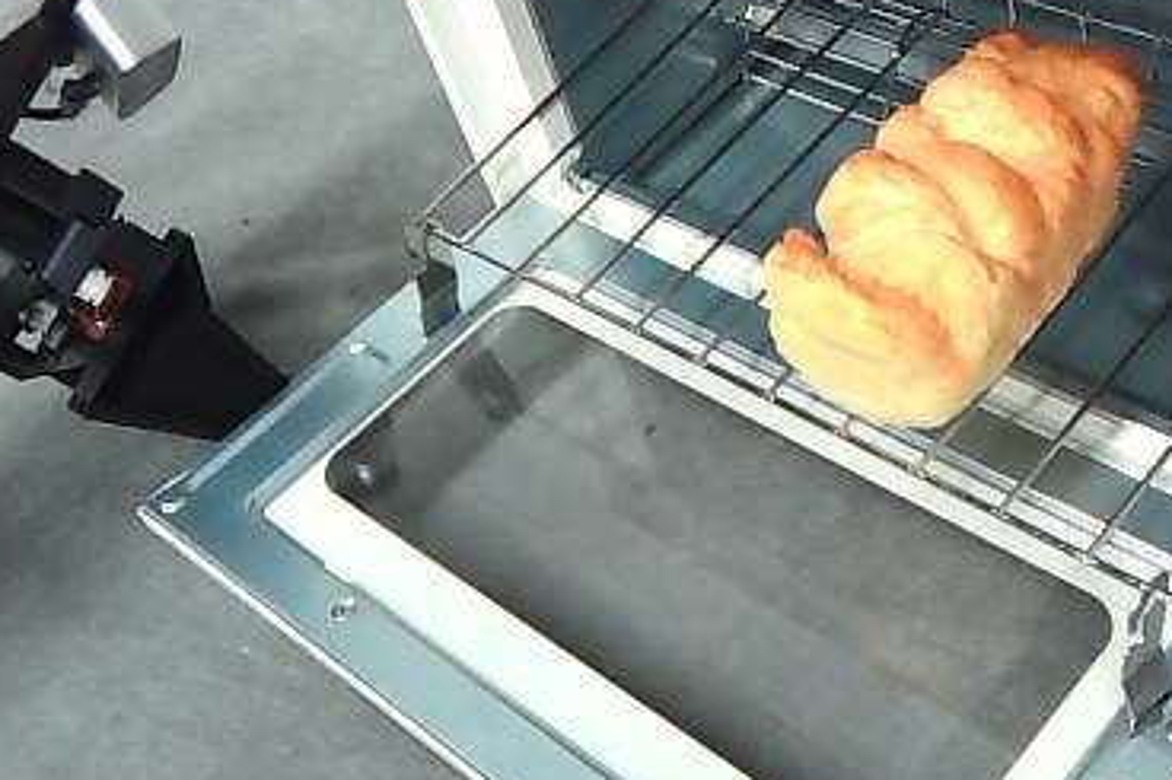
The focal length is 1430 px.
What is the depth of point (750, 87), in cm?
47.8
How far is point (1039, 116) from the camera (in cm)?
33.2
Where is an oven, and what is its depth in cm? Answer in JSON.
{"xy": [848, 689], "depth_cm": 40.5}
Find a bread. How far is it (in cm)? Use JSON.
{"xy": [969, 221], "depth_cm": 32.4}
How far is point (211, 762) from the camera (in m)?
0.44
